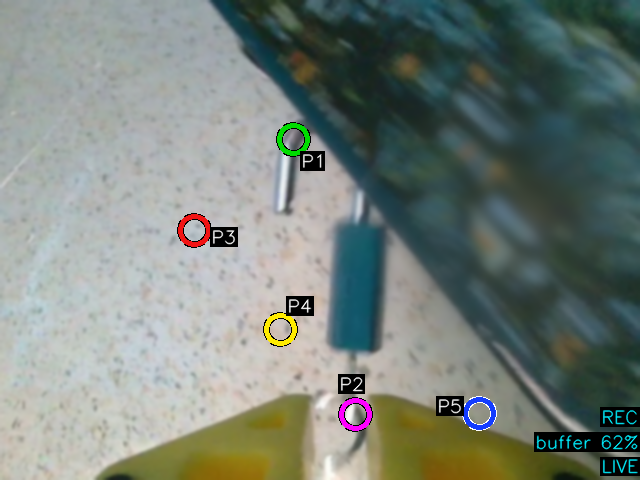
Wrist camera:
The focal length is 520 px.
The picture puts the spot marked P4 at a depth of 16.5 cm.
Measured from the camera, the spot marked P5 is 12.1 cm away.
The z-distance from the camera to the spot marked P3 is 20.3 cm.
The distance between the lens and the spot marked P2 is 14.1 cm.
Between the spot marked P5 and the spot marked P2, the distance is 3.5 cm.
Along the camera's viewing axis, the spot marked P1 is 18.1 cm out.
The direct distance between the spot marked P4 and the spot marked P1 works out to 6.5 cm.
